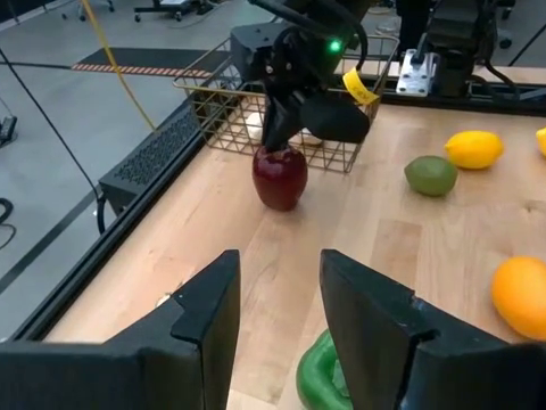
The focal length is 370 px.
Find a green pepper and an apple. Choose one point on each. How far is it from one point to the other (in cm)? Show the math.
Green pepper: pixel (319, 377), depth ≈ 25.8 cm
Apple: pixel (279, 165), depth ≈ 43.8 cm
Offset in the image plane ≈ 17.0 cm
Depth offset = 43.8 - 25.8 = 18.0 cm
Straight-line distance = sqrt(offset in the image plane^2 + depth offset^2) = sqrt(17.0^2 + 18.0^2) = 24.8 cm
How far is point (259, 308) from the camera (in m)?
0.385
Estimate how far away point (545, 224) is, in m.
0.413
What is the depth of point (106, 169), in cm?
212.6
